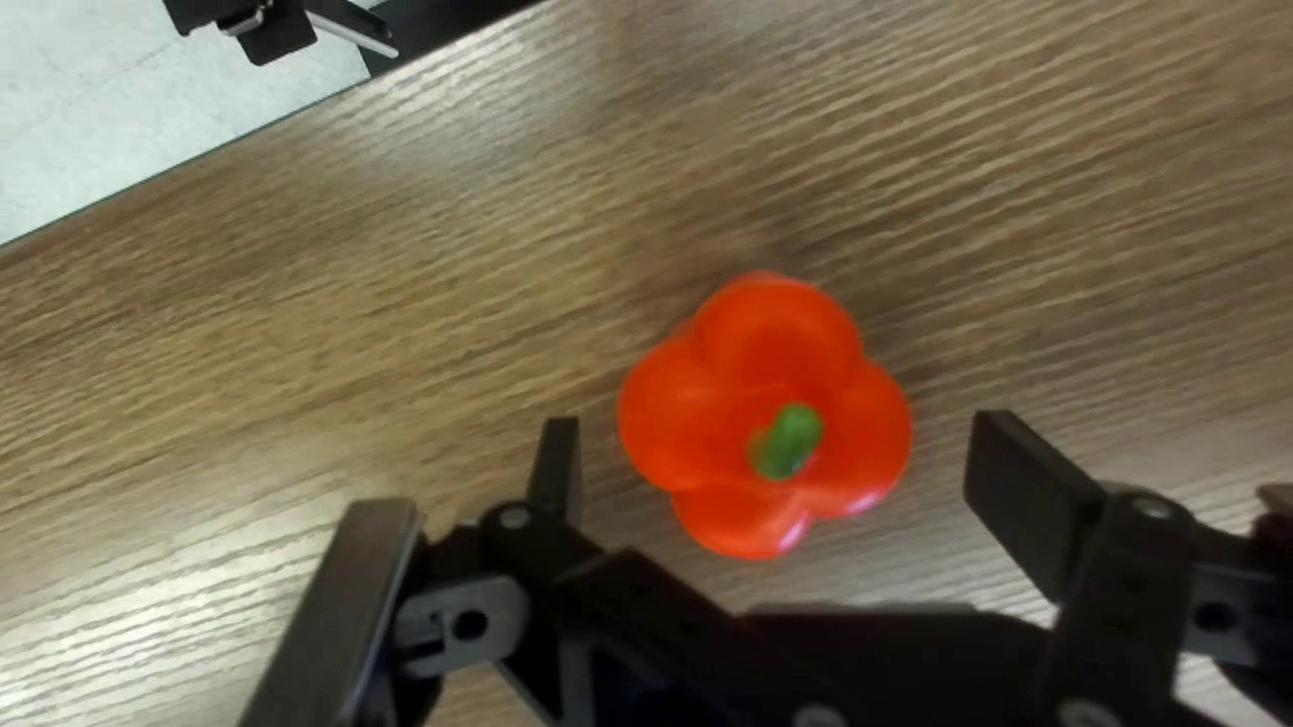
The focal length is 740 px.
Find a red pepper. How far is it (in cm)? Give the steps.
Pixel: (765, 420)
Endpoints: (686, 321), (842, 516)
Span in pixels = sqrt((842 - 686)^2 + (516 - 321)^2) = 250 px
True span: about 4.9 cm
Depth = focal length * true span / span in pixels = 740 * 4.9 / 250 = 14.5 cm
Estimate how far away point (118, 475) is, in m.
0.19
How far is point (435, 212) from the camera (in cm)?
16.7
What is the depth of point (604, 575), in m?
0.09
